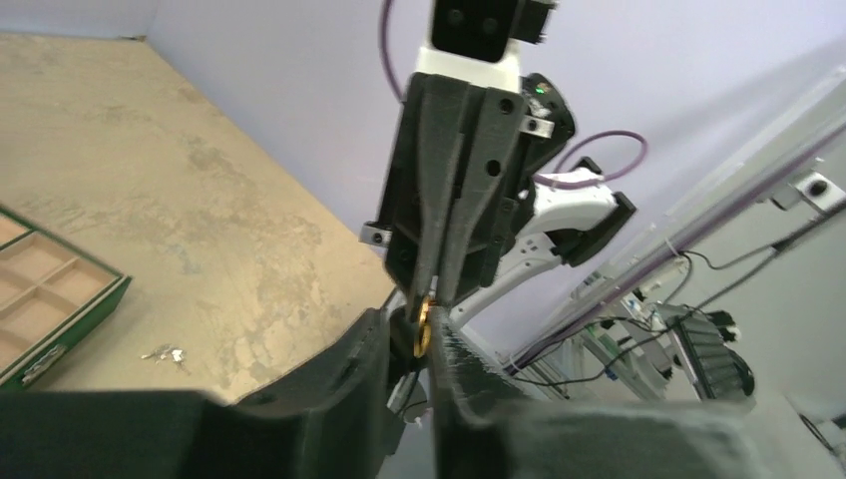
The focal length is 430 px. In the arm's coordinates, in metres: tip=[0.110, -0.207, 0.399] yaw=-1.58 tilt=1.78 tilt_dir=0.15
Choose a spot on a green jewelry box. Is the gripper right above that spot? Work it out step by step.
Green jewelry box: at (63, 289)
Spot straight below the gripper: below the picture
Gap right in the picture ≈ -0.170 m
Gap up in the picture ≈ 0.209 m
Picture right, in the arm's axes = (cos(yaw), sin(yaw)) = (cos(-1.58), sin(-1.58)) = (-0.009, -1.000)
Picture up, in the arm's axes = (-sin(yaw), cos(yaw)) = (1.000, -0.009)
Move = gap right × picture right + gap up × picture up = -0.170 × (-0.009, -1.000) + 0.209 × (1.000, -0.009) = (0.211, 0.168) m
New position = tip + move = (0.110, -0.207) + (0.211, 0.168) = (0.321, -0.039) m
Length of the move = √(0.211² + 0.168²) = 0.270 m
Lined up (within 0.02 m)? 0.270 ≥ 0.02, so no
